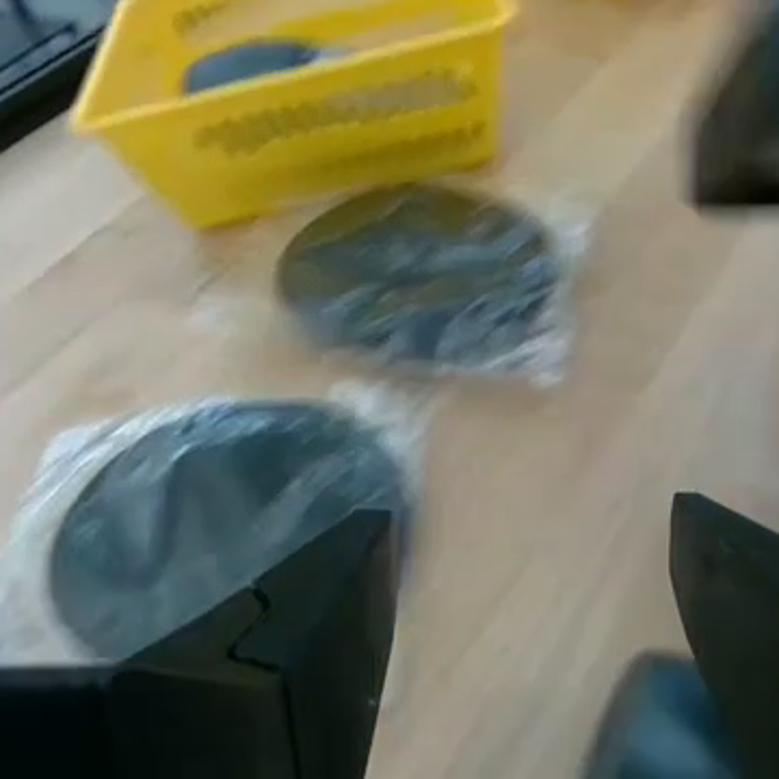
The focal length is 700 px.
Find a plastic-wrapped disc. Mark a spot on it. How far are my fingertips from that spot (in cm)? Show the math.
Where the fingertips would meet: pixel (529, 521), depth ≈ 11.0 cm
Plastic-wrapped disc: pixel (234, 483), depth ≈ 19.4 cm
Ahead = object depth - fingertip depth = 19.4 - 11.0 = 8.4 cm
Right of the fingertips ≈ -7.4 cm
Down from the fingertips ≈ 0.5 cm
Straight-line distance = sqrt(ahead^2 + right^2 + down^2) = sqrt(8.4^2 + (-7.4)^2 + 0.5^2) = 11.2 cm
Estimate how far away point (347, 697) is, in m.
0.077
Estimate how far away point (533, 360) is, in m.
0.212
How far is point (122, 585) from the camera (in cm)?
17.8
